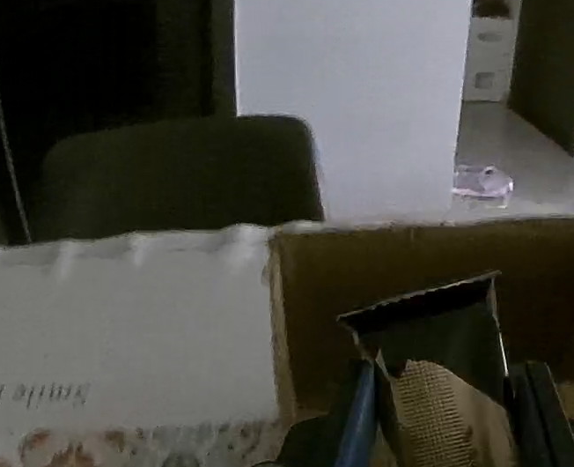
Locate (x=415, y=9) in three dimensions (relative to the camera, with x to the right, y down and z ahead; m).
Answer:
(0.297, -0.568, 1.258)

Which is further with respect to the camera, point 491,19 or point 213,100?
point 491,19

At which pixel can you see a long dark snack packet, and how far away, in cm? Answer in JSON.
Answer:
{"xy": [462, 435], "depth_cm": 10.8}

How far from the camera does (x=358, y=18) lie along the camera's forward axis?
1.266 m

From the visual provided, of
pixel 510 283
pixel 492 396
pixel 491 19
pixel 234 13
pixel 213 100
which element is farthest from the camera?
pixel 491 19

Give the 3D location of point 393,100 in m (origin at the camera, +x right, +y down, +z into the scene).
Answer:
(0.272, -0.353, 1.381)

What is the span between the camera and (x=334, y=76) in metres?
1.338

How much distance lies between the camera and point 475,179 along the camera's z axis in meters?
1.837

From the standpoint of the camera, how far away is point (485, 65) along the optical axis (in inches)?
130.31

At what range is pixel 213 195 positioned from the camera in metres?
0.674

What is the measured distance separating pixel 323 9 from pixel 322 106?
254 millimetres

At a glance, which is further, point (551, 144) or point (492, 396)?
point (551, 144)

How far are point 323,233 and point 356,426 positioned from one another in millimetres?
231

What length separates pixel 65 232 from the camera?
26.02 inches

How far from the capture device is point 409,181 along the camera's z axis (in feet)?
4.968

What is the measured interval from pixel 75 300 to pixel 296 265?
1.047 ft

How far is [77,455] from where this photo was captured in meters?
0.378

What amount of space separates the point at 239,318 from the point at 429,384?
15.96 inches

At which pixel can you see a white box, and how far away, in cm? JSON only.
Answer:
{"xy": [13, 321], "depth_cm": 52.3}
